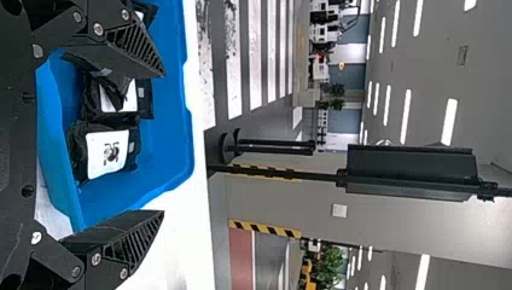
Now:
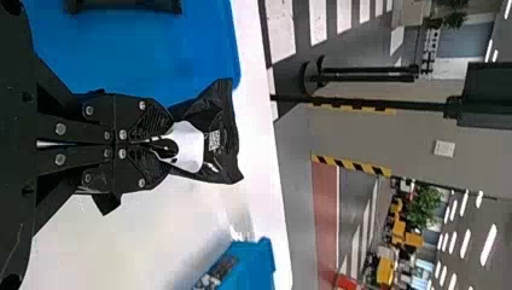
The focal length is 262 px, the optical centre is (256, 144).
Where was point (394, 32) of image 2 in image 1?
[295, 110]
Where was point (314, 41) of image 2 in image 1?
[231, 116]
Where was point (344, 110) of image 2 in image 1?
[258, 178]
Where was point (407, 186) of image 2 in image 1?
[314, 246]
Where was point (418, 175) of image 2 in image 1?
[322, 236]
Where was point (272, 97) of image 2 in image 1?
hidden
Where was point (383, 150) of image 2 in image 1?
[293, 213]
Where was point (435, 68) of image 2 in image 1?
[327, 140]
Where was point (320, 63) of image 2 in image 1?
[236, 135]
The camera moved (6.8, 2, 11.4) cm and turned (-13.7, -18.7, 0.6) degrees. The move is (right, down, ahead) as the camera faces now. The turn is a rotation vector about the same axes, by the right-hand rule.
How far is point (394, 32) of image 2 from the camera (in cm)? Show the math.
In image 1: (295, 110)
Lens distortion: small
Corrected for the turn = (295, 110) rotated by (13.7, 18.7, -0.6) degrees = (396, 33)
Disparity in x = 396 - 394 = 2 px, too small to triangulate
Depth: about 590.3 cm
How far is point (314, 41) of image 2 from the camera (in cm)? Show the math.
In image 1: (231, 116)
Lens distortion: small
Corrected for the turn = (231, 116) rotated by (13.7, 18.7, -0.6) degrees = (319, 47)
Disparity in y = 47 - 41 = 6 px, too small to triangulate
Depth: about 250.8 cm
